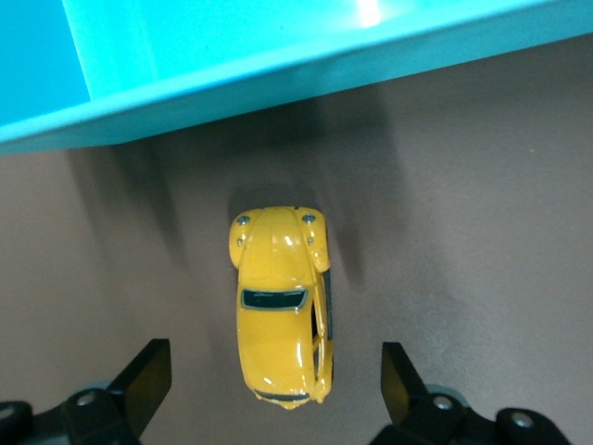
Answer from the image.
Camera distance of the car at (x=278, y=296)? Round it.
16 centimetres

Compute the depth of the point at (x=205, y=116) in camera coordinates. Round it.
15 centimetres

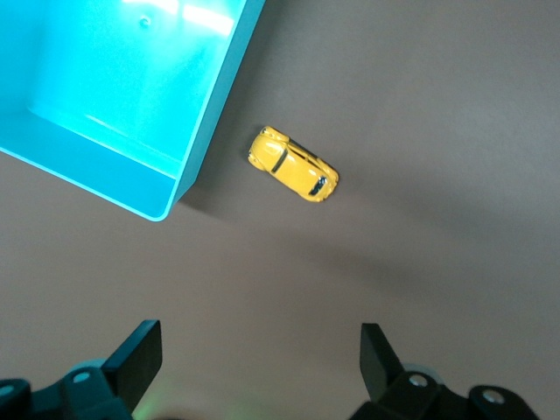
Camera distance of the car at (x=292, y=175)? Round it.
37 centimetres

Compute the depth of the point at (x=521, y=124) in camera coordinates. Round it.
36 centimetres

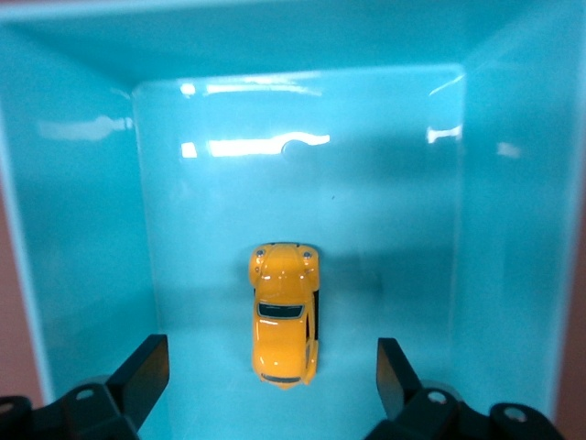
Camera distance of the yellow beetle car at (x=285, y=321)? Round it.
22 centimetres

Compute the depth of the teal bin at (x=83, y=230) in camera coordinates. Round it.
19 centimetres

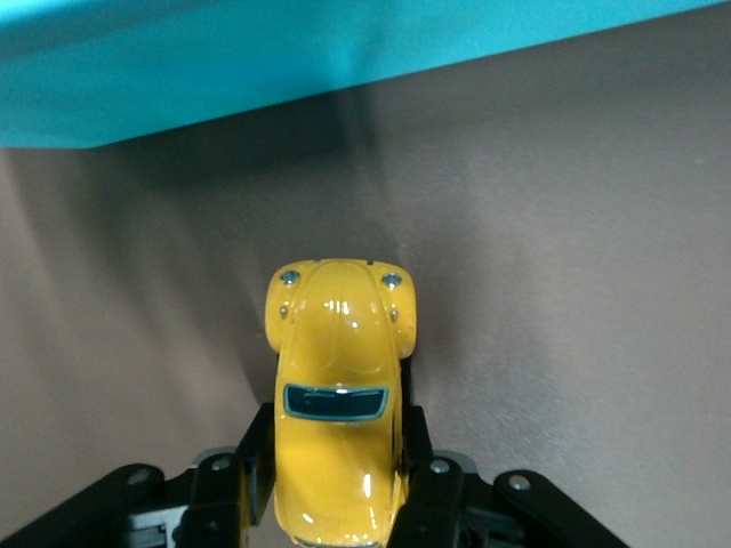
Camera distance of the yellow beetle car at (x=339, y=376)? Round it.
13 centimetres

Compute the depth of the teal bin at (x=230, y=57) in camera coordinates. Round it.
9 centimetres

